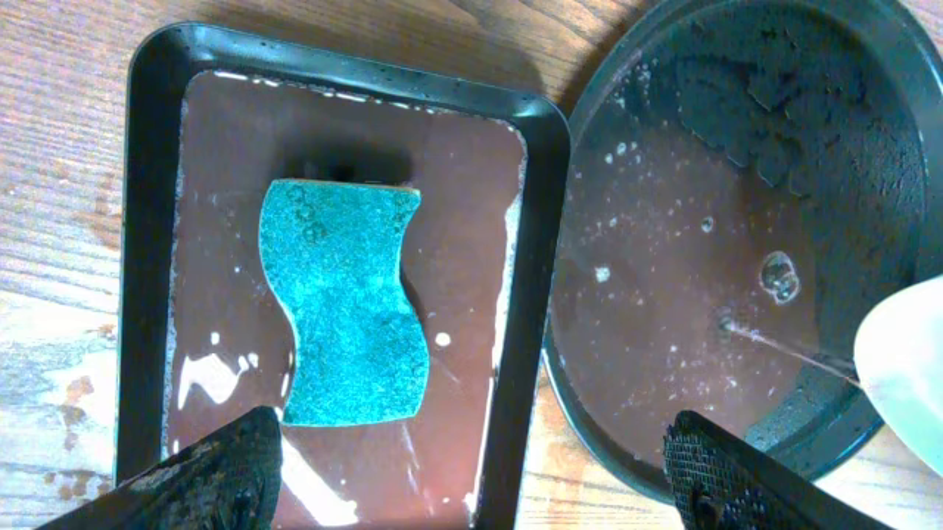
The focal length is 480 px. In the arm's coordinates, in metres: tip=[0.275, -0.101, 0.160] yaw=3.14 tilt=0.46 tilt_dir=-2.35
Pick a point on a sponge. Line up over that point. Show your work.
Sponge: pixel (342, 301)
Going straight down, the gripper lands at: (374, 298)
Gap right in the image: about -0.015 m
Gap up in the image: about 0.000 m
Image right, in the arm's axes = (cos(yaw), sin(yaw)) = (cos(3.14), sin(3.14)) = (-1.000, 0.002)
Image up, in the arm's axes = (-sin(yaw), cos(yaw)) = (-0.002, -1.000)
Move = gap right * image right + gap up * image up = -0.015 * (-1.000, 0.002) + 0.000 * (-0.002, -1.000) = (0.015, 0.000) m
New position = tip + move = (0.275, -0.101) + (0.015, 0.000) = (0.290, -0.101) m
Length of the move = sqrt(0.015^2 + 0.000^2) = 0.015 m
Lined up to begin with (within 0.02 m)? 0.015 < 0.02, so yes
